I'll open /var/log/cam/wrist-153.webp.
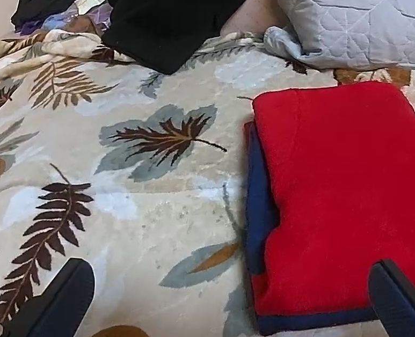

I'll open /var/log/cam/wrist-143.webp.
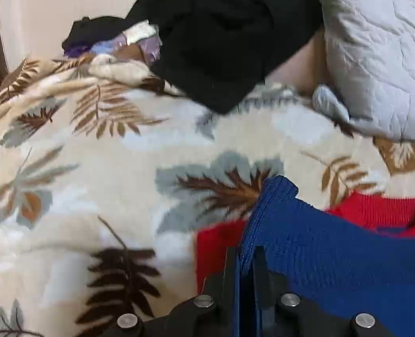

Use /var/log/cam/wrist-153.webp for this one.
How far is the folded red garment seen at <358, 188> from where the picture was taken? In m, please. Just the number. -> 0.250
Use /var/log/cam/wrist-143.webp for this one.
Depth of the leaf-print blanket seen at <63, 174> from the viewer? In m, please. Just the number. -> 0.252
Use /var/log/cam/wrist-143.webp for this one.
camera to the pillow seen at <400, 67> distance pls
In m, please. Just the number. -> 0.294
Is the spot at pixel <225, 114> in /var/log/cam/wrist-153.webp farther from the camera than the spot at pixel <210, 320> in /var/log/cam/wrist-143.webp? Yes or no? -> yes
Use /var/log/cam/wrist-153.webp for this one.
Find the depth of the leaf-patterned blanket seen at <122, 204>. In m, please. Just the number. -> 0.318
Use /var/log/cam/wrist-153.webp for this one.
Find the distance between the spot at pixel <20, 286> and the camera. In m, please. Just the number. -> 0.252
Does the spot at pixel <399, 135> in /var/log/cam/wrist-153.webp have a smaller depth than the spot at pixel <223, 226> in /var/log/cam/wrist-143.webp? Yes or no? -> no
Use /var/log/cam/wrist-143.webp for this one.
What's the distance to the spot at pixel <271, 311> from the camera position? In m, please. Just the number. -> 0.068
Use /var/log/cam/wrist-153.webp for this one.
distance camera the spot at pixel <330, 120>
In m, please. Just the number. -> 0.310
